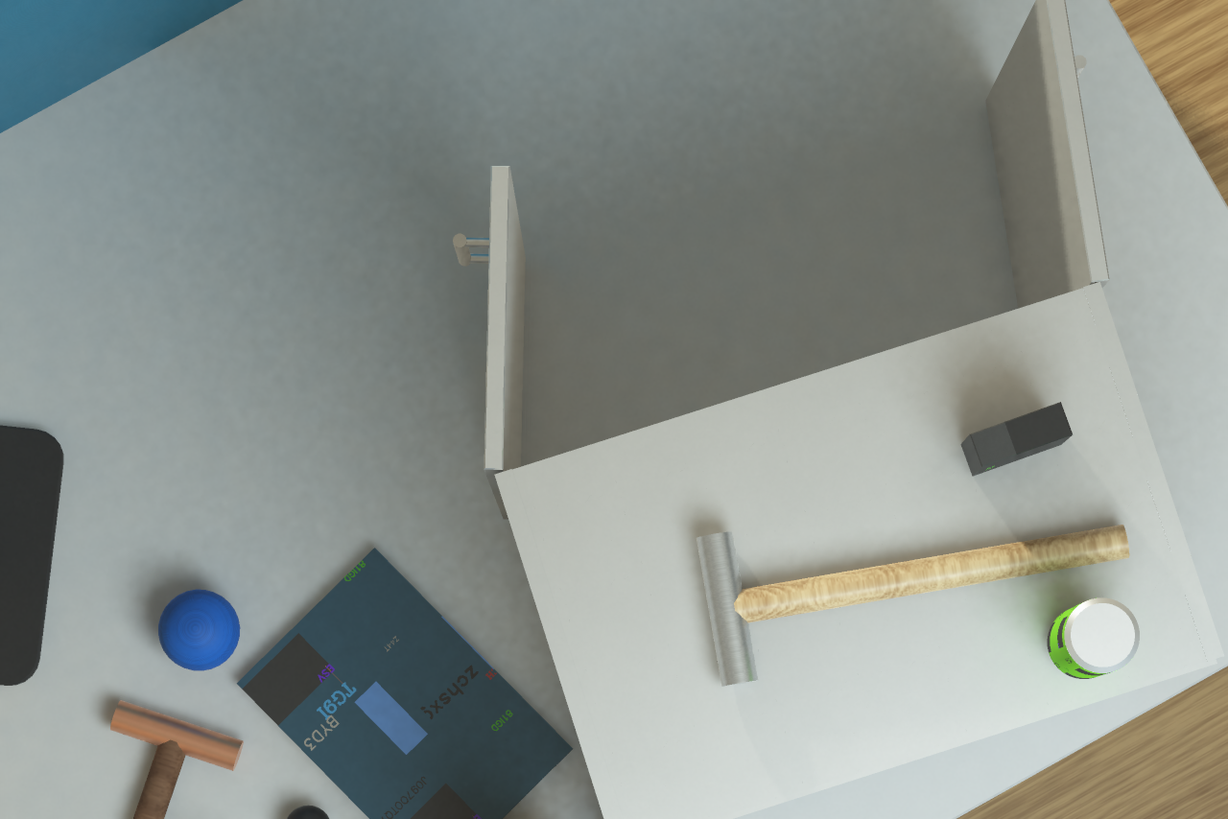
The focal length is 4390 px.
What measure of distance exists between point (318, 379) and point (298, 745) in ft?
1.03

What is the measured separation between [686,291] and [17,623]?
0.64m

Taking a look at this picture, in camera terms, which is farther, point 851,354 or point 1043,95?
point 851,354

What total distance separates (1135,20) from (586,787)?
1388mm

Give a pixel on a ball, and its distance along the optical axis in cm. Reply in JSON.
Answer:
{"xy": [199, 630], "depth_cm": 367.2}

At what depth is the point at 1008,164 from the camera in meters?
3.67

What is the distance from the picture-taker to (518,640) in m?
3.74

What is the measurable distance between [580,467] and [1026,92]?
1.705 feet

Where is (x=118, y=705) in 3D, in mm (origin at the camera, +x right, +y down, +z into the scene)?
(-419, 250, 3712)

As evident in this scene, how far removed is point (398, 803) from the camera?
371.3 cm

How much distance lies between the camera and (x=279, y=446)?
3.76 meters

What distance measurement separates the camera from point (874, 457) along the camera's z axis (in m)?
3.22

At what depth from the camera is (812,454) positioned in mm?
3224

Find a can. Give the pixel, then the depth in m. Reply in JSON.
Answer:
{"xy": [1094, 639], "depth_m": 3.076}

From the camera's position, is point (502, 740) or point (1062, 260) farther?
point (502, 740)

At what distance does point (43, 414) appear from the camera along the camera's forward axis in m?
3.76

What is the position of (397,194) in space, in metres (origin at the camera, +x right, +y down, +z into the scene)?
(-0.186, -0.185, 3.776)

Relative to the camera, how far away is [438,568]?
374.6 centimetres
